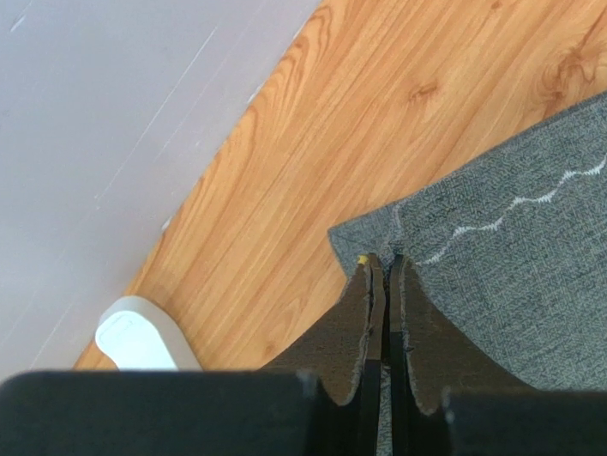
Given the surface at x=460, y=246 and the surface at x=352, y=164, return the one farther from the camera. Return JSON.

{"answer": "surface at x=352, y=164"}

Given the surface at x=372, y=96 and the surface at x=577, y=386, return the one farther from the camera. Return JSON.

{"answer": "surface at x=372, y=96"}

Given the surface at x=471, y=160 and the surface at x=277, y=52, return the one farther from the camera. Return JSON.

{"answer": "surface at x=277, y=52"}

If I drew a straight line from the surface at x=352, y=164 to the surface at x=460, y=246, how long would it be, in cm? Round it. Return JSON.

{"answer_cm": 7}

What's the depth to the surface at x=308, y=310, in cm? Round it. Return JSON.

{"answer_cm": 28}

